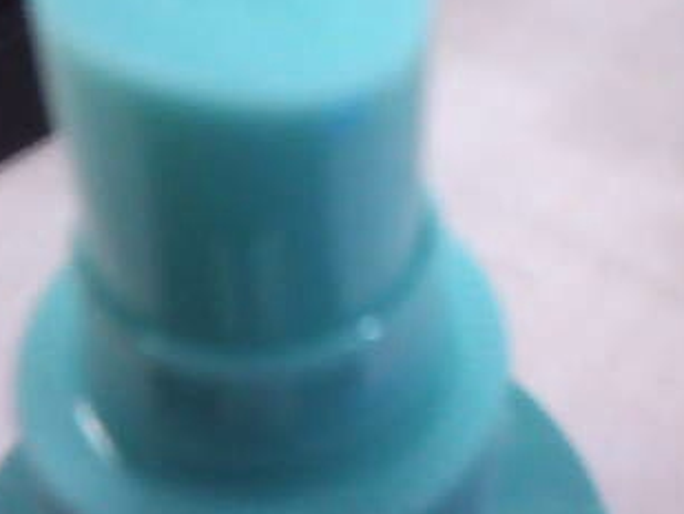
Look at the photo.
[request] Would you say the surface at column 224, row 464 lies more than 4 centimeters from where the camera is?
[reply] yes
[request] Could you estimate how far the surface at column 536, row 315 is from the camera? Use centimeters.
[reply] 20.0 centimeters
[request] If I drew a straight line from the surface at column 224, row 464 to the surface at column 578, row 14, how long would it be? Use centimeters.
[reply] 23.3 centimeters
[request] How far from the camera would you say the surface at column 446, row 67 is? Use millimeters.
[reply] 261 millimeters
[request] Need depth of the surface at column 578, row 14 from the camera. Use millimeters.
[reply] 282 millimeters
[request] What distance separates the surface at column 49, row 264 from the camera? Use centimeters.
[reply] 20.8 centimeters
